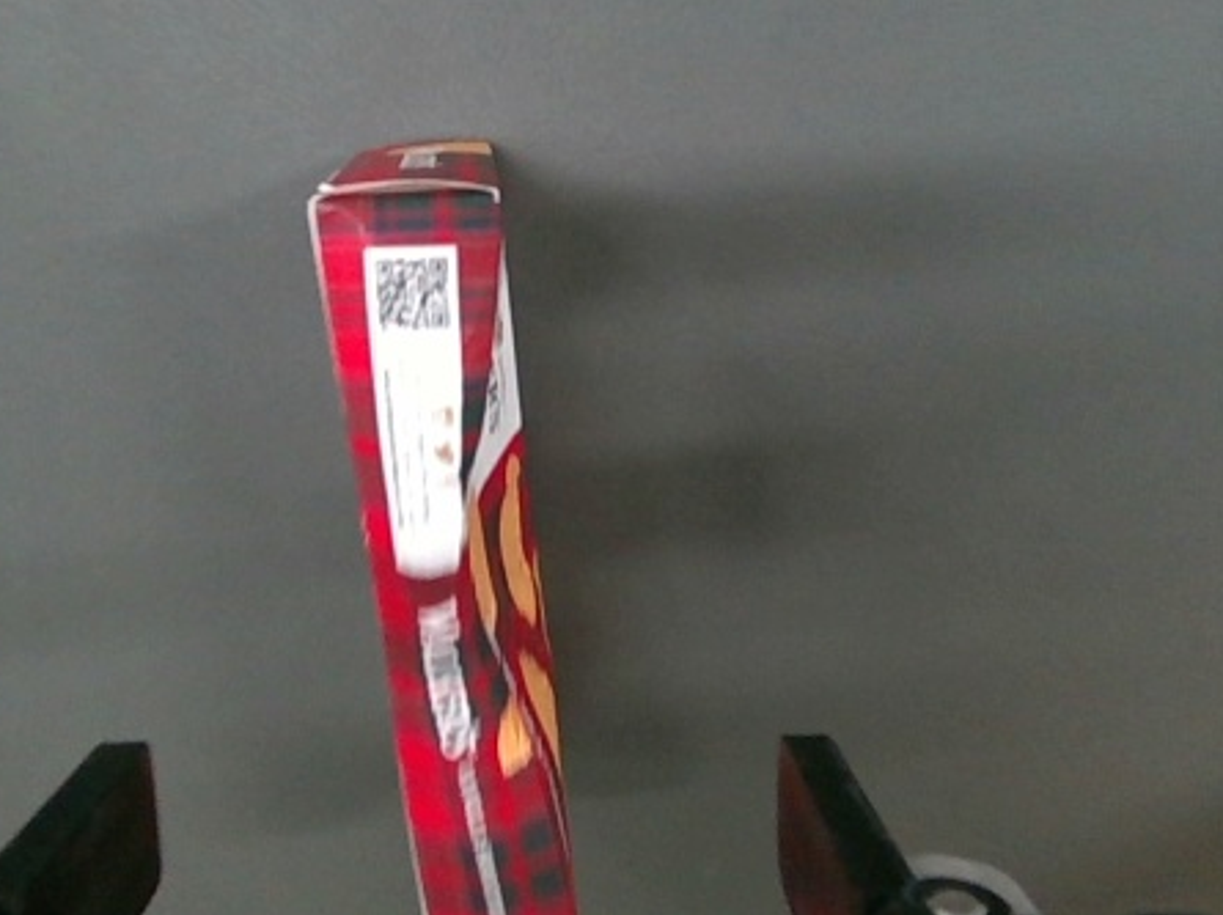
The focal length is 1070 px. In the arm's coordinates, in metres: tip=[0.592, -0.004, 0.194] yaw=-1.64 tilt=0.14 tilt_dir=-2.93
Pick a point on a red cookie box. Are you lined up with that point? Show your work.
Red cookie box: pixel (452, 605)
Going straight down, the gripper lands at: (468, 528)
Error right in the picture ≈ -0.004 m
Error up in the picture ≈ -0.018 m
Picture right, in the arm's axes = (cos(yaw), sin(yaw)) = (cos(-1.64), sin(-1.64)) = (-0.069, -0.998)
Picture up, in the arm's axes = (-sin(yaw), cos(yaw)) = (0.998, -0.069)
Move = error right × picture right + error up × picture up = -0.004 × (-0.069, -0.998) + (-0.018) × (0.998, -0.069) = (-0.018, 0.005) m
Goal = tip + move = (0.592, -0.004) + (-0.018, 0.005) = (0.574, 0.001) m
Distance to move = √((-0.018)² + 0.005²) = 0.019 m
Lined up (within 0.02 m)? 0.019 < 0.02, so yes
